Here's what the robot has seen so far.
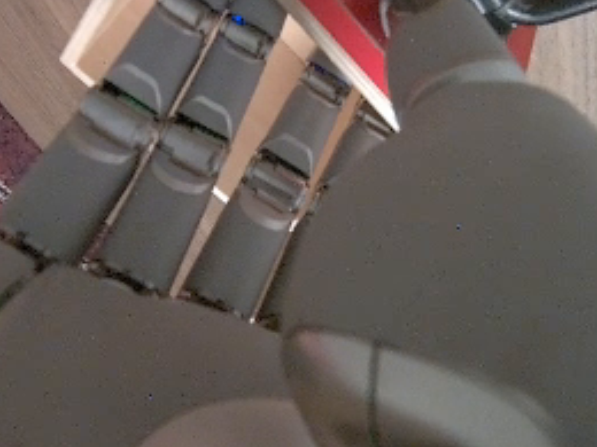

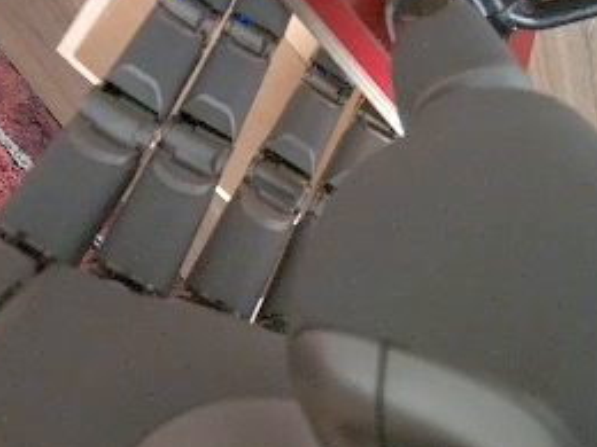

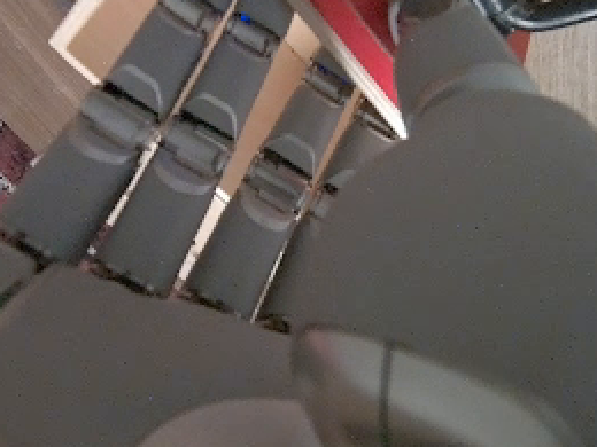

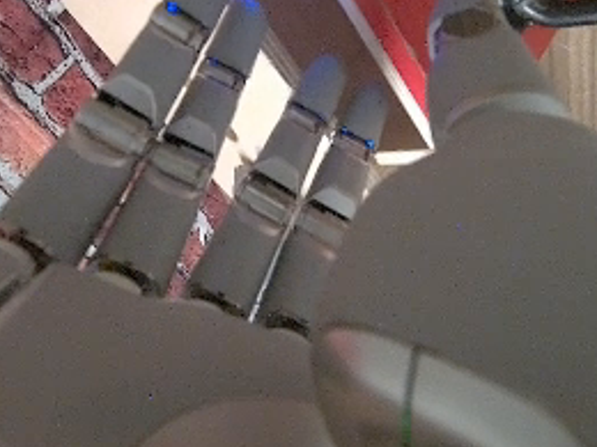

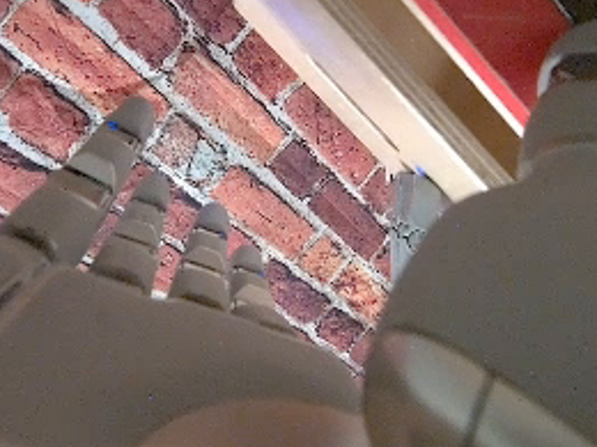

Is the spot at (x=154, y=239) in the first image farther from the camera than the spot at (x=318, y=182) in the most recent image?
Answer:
No
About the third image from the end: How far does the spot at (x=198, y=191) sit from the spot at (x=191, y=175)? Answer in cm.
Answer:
0.4 centimeters
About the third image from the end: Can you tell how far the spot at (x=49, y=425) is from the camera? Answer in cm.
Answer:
5.6 centimeters
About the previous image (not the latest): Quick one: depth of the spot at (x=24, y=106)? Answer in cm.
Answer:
52.3 centimeters
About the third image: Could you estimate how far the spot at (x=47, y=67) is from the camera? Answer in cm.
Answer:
45.2 centimeters
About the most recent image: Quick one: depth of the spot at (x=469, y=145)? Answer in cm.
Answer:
17.0 centimeters
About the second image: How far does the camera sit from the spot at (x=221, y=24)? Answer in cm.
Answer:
11.7 centimeters
